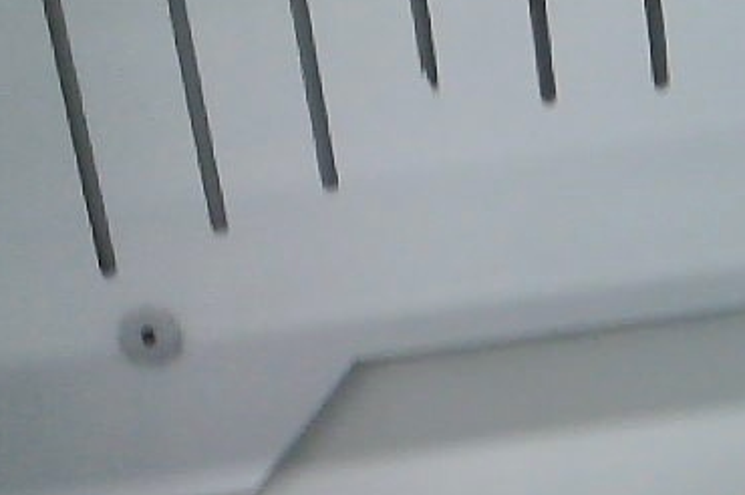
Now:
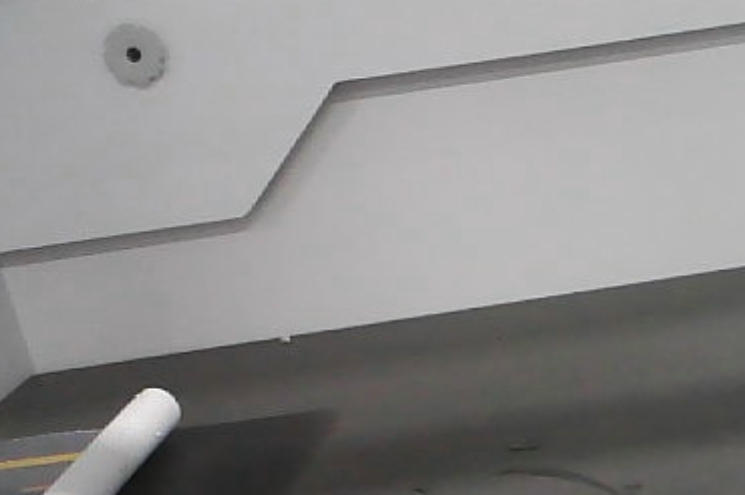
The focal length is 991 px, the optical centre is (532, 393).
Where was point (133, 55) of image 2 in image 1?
[148, 336]
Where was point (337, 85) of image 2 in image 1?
[357, 363]
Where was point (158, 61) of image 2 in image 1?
[172, 342]
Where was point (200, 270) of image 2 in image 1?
out of view
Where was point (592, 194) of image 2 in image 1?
[616, 466]
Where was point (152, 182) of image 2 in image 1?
[158, 458]
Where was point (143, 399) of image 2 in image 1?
out of view
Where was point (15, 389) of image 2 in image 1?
out of view
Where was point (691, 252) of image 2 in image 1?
out of view
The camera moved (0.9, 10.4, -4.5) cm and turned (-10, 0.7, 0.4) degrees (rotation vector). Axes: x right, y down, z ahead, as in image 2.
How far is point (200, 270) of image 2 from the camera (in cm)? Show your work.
Same point in image 1: out of view, so can't triangulate
Depth by eye: about 99.9 cm
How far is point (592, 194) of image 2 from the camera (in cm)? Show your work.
Same point in image 1: (616, 466)
Lens distortion: small
Without the rotation = (616, 466) rotated by (10, -0.7, -0.4) degrees = (604, 292)
Shift in y = 292 - 194 = 98 px
Pixels from centre = 292 - 393 = -101 px
Depth = (focal length * move down - pixels from centre * move ahead) / shift = (991 * 10.4 - (-101) * (-4.5)) / 98 = (10306.4 - 454.5) / 98 = 9851.9 / 98 = 100.5 cm
